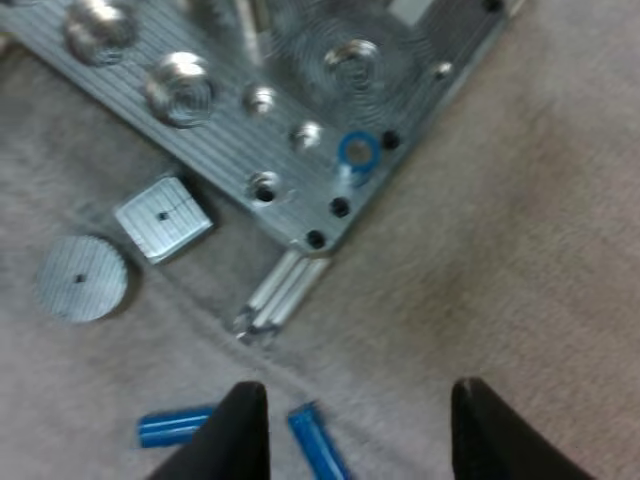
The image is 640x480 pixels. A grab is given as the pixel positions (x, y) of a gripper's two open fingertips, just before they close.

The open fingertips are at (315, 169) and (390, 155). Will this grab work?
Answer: Yes

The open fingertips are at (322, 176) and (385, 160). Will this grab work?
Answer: Yes

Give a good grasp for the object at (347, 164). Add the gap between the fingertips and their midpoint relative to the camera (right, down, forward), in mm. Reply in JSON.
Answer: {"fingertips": [[315, 150], [392, 179]], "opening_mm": 42, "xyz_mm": [13, -43, 306]}

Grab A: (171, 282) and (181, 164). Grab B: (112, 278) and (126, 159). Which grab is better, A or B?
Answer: A

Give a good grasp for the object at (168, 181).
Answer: [[134, 182], [206, 262]]

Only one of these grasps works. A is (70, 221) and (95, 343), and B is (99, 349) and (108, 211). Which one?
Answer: A

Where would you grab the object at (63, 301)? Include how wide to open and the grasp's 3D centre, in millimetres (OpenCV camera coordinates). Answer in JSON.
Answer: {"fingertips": [[89, 338], [97, 220]], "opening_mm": 70, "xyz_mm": [-139, 18, 364]}

